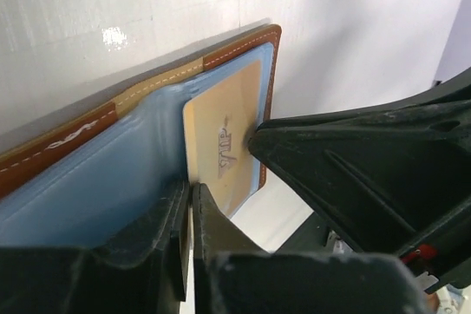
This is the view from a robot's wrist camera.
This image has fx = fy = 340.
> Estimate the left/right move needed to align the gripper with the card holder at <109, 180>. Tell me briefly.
2.7 cm left.
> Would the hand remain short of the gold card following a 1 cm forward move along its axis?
Yes
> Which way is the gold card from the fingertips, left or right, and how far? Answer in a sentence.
It's 1.2 cm right.
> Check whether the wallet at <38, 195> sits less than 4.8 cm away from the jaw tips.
No
